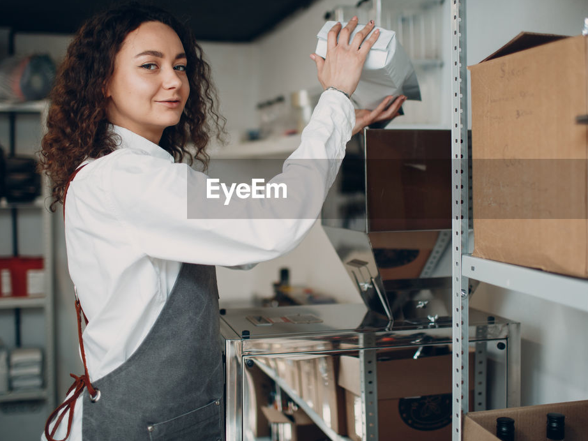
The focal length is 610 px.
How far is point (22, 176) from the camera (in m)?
3.598
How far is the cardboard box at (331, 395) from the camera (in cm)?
159.6
